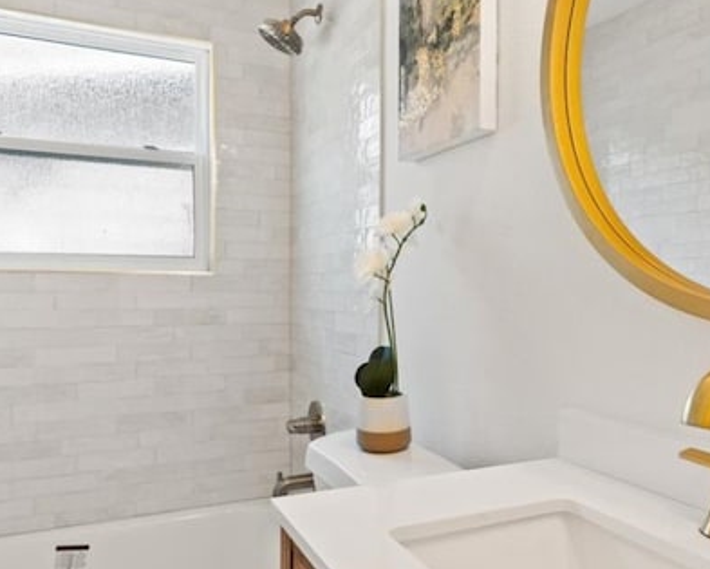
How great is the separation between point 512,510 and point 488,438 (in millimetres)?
460

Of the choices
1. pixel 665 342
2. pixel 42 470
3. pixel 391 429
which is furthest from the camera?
pixel 42 470

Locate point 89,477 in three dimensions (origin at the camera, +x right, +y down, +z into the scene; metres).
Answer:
(-0.96, 0.71, 2.36)

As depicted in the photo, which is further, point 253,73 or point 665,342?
point 253,73

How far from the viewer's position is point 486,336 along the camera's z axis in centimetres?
127

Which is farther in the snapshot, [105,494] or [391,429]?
[105,494]

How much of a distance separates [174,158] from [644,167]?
2014mm

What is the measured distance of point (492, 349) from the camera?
1254 mm

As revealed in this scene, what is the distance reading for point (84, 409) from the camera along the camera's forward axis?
236cm

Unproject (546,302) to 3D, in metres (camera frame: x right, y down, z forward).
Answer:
(0.34, 0.03, 1.09)

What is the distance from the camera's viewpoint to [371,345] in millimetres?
1889

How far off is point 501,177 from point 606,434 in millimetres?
537

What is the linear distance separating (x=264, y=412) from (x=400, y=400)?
1320 mm

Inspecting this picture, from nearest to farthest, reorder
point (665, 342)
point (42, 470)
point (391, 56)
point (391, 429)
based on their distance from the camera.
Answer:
point (665, 342) → point (391, 429) → point (391, 56) → point (42, 470)

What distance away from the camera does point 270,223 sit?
2.62 metres

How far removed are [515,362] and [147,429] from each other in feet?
5.60

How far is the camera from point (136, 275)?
243 centimetres

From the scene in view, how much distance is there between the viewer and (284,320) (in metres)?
2.64

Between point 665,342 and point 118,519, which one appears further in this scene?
point 118,519

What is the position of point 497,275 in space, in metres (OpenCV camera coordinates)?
(0.28, -0.02, 1.24)

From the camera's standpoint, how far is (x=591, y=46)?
1.01 metres

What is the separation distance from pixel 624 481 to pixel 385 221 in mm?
734

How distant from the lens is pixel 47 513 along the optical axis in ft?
7.59
